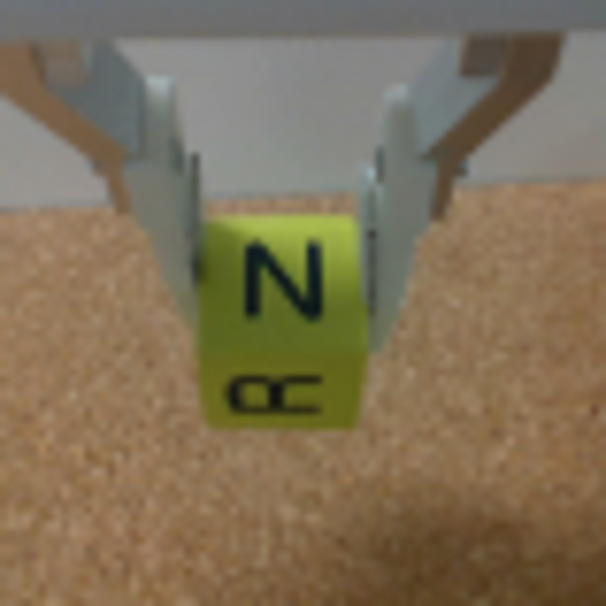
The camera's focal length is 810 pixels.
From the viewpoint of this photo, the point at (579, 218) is 13.7 in away.
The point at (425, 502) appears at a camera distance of 9.8 in.
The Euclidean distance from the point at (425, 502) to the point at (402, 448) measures 0.8 in.
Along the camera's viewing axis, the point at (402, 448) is 10.4 in out.
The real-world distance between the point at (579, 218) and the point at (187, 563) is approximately 8.6 in.
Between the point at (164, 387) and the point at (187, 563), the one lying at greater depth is the point at (164, 387).
